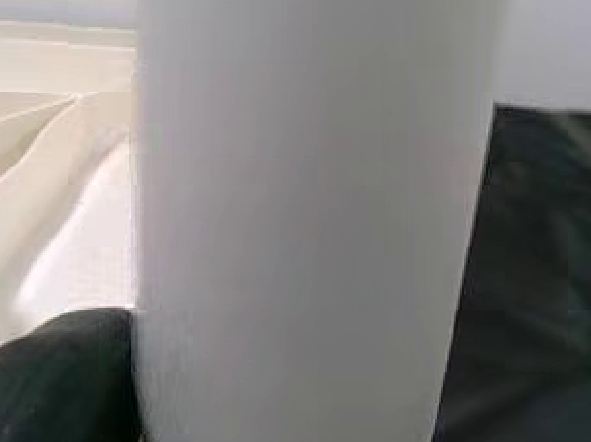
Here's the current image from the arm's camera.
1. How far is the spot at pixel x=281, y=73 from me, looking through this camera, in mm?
Around 66 mm.
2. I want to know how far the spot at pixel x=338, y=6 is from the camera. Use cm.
Estimated at 6.4 cm.
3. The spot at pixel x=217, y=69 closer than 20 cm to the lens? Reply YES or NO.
YES
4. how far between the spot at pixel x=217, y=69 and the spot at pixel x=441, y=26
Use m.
It's about 0.019 m.
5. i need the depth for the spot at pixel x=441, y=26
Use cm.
It's roughly 6.7 cm from the lens.
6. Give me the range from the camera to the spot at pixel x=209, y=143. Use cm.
Approximately 7.0 cm.
